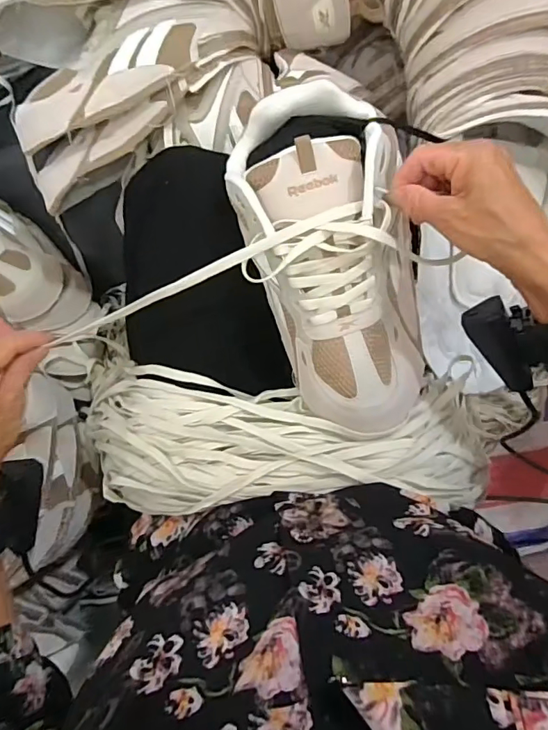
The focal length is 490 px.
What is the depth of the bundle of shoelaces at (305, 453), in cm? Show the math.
Edges: (89, 433), (489, 460)
True size: about 34.3 cm
Apparent size = sqrt((489 - 89)^2 + (460 - 433)^2) = 401 px
Depth = focal length * true size / apparent size = 490 * 34.3 / 401 = 41.9 cm
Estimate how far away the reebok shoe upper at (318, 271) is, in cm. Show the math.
Edges: (309, 82), (357, 432)
True size: about 28.1 cm
Apparent size = sqrt((357 - 309)^2 + (432 - 82)^2) = 353 px
Depth = focal length * true size / apparent size = 490 * 28.1 / 353 = 39.0 cm
